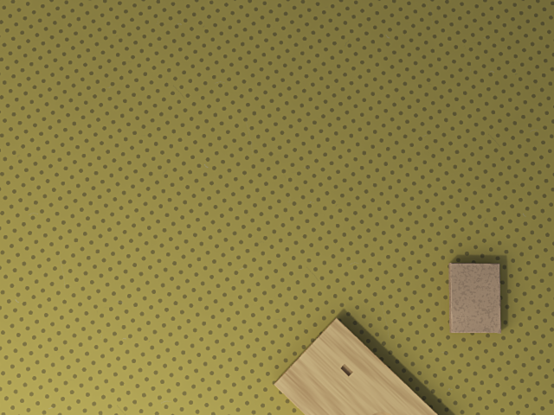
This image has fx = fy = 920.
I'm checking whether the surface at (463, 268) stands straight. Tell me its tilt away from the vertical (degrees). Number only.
89

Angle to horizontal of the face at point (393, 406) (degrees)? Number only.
0

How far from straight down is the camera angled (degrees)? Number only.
7

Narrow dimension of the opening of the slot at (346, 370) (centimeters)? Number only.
0.6

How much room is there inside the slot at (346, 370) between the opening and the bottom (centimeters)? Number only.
0.5

